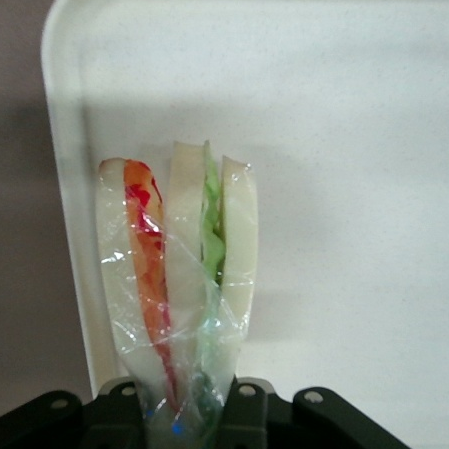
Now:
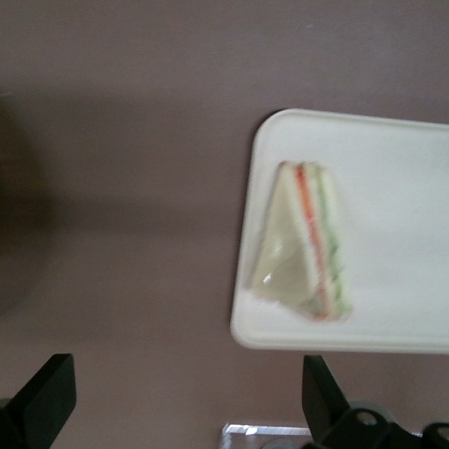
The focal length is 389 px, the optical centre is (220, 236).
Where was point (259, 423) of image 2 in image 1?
out of view
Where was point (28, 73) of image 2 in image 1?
out of view
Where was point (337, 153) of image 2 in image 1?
[257, 84]
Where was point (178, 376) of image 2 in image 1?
out of view
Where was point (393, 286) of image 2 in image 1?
[425, 362]
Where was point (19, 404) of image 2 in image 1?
on the gripper
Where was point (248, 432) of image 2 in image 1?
out of view
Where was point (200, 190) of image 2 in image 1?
out of view
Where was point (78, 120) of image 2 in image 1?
out of view
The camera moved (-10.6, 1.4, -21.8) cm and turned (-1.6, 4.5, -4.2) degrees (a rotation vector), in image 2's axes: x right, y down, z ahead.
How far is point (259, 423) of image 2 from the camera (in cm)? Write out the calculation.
In image 1: out of view, so can't triangulate
Depth by eye: about 51.5 cm
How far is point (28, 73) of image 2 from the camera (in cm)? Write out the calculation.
In image 1: out of view, so can't triangulate
Depth by eye: about 33.2 cm
